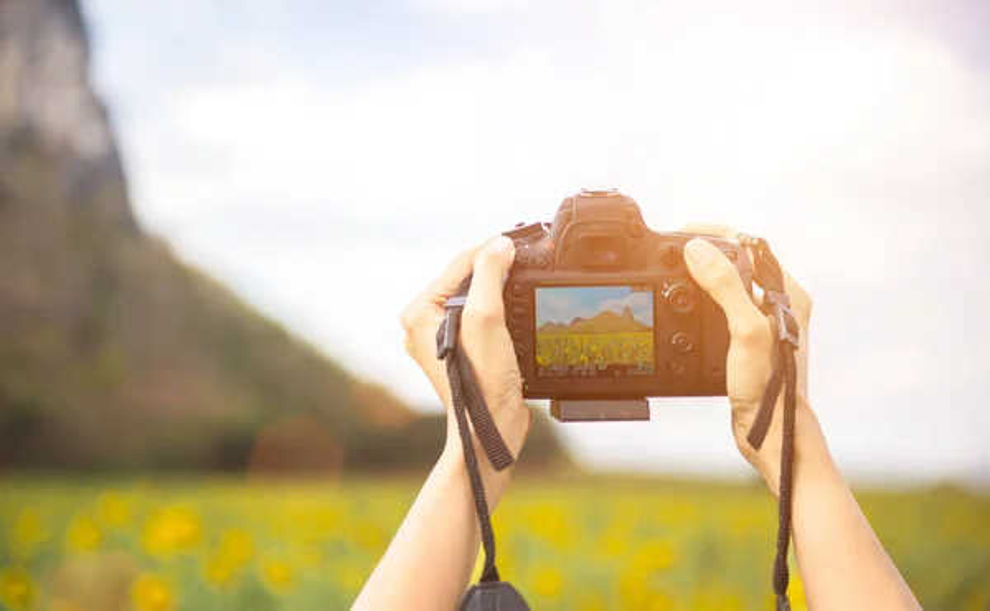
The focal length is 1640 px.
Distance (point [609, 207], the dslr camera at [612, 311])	0.070 meters
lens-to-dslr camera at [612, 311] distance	0.992 meters
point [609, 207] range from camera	1.018 meters
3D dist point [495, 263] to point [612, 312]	0.094 meters
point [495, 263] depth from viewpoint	0.937 meters
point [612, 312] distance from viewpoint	0.992 meters
